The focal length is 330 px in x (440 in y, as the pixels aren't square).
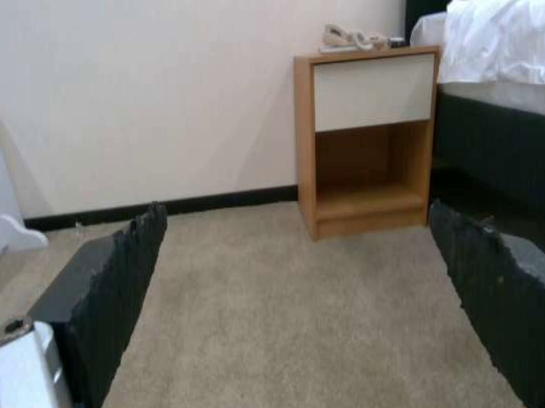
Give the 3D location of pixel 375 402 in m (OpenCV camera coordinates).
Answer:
(0.184, 0.265, 0.565)

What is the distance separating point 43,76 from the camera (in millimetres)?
1120

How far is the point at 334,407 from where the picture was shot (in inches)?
22.17

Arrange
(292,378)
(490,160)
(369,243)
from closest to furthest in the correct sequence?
1. (292,378)
2. (490,160)
3. (369,243)

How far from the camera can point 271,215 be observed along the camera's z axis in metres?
1.211

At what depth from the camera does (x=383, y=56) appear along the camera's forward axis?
35.42 inches

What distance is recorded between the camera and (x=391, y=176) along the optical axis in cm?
120.9

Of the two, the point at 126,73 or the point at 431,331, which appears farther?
the point at 126,73

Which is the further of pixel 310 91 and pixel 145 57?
pixel 145 57

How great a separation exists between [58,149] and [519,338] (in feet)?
4.605

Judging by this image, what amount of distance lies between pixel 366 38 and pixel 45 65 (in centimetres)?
106.2

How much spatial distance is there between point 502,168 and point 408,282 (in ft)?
0.973

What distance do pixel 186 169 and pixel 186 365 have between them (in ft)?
2.281

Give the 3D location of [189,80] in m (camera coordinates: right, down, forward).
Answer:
(-0.295, -0.332, 1.165)

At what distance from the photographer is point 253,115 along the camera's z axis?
1.217m

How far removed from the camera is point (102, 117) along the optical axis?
1171 millimetres

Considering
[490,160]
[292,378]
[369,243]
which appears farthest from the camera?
[369,243]

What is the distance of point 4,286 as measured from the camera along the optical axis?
95.9 centimetres

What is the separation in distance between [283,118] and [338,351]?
2.441 feet

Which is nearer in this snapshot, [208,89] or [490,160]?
[490,160]

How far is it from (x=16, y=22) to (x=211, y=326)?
1.009 meters

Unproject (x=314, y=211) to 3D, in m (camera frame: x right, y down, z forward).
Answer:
(0.133, 0.018, 1.022)

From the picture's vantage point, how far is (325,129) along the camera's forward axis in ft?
3.091
